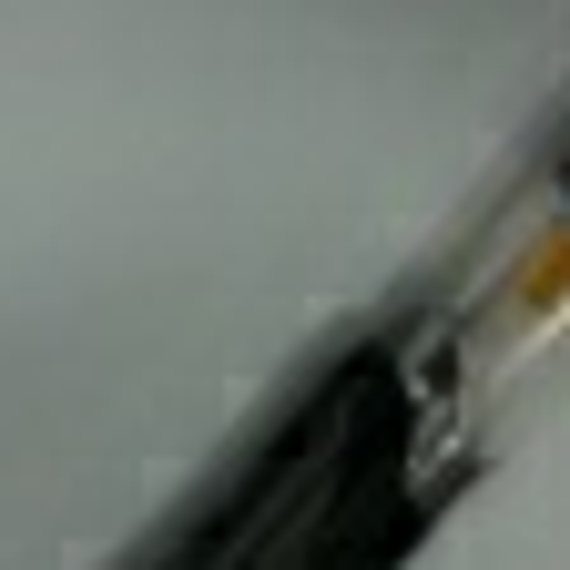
**Need depth of the pen at pixel column 340, row 493 from the camera.
[A] 261 mm [B] 122 mm**
B

**Work out how far the point at column 229, row 239 is from the pen at pixel column 340, row 493.
[A] 48 mm [B] 10 mm [C] 5 mm [D] 22 mm**
D

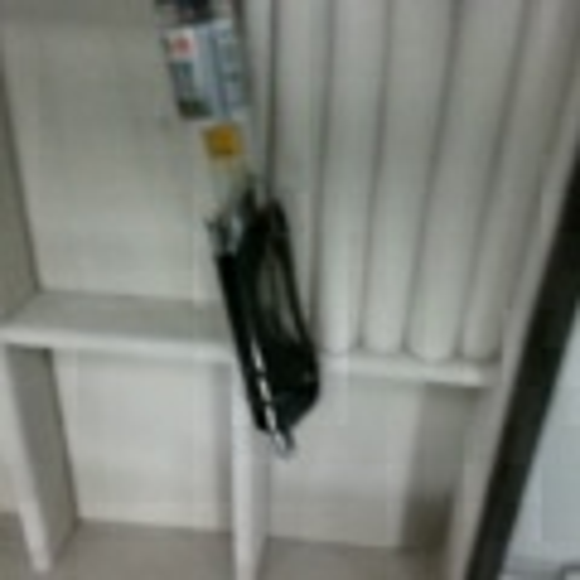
**Need depth of the box at pixel column 123, row 326 from the camera.
[A] 162 mm [B] 90 mm**
A

**Work out how far the box at pixel column 123, row 326 is from the point at column 2, row 379.
[A] 32 mm [B] 13 mm [C] 20 mm**
A

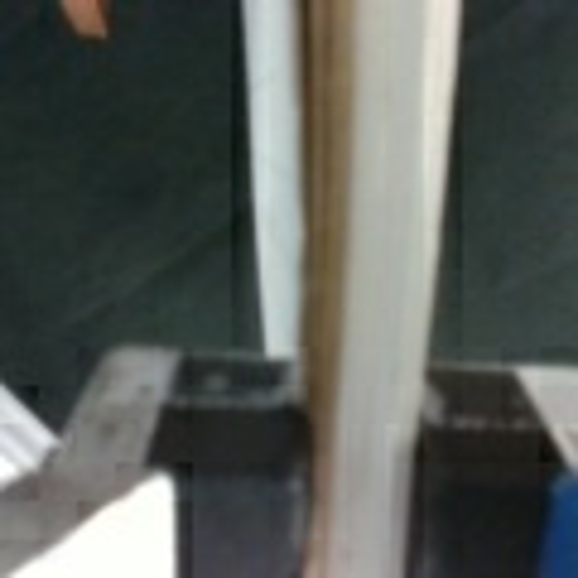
**Need depth of the point at column 7, row 276 from the camera.
[A] 1253 mm [B] 683 mm**
B

**Work out how far the point at column 12, row 281 is from the point at column 45, row 185.
[A] 193 mm [B] 106 mm**
B

